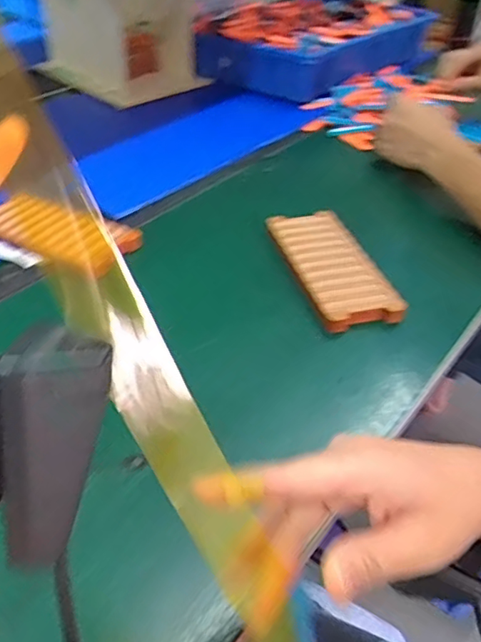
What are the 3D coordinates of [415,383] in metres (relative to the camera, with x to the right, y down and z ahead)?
(0.140, 0.050, 0.445)

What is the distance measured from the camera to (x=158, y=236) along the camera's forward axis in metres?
0.624

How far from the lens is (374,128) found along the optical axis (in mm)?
823

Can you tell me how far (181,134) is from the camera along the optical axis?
38.54 inches

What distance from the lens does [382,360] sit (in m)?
0.459

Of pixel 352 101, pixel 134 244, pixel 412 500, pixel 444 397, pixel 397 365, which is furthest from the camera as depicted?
pixel 444 397

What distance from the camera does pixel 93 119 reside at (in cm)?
98.8

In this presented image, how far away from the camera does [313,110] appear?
34.55 inches

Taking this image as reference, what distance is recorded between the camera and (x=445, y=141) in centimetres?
65.9

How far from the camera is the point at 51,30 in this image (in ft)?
3.280

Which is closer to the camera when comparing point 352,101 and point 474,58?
point 474,58

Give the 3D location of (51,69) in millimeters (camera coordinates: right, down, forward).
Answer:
(-361, -480, 1026)

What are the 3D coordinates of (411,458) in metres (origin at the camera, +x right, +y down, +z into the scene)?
(0.079, 0.063, 0.256)

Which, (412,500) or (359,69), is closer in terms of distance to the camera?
(412,500)

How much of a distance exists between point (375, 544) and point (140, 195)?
92.1 centimetres

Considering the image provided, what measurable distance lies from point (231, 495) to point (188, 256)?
398mm

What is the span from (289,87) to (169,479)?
2.764ft

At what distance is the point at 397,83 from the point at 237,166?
0.428 m

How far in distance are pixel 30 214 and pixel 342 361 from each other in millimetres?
365

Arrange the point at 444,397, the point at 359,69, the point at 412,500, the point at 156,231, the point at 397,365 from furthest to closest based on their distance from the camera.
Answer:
the point at 444,397
the point at 359,69
the point at 156,231
the point at 397,365
the point at 412,500

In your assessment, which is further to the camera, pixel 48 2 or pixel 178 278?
pixel 48 2

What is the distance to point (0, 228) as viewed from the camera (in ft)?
1.876

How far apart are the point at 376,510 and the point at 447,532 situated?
3.3 cm
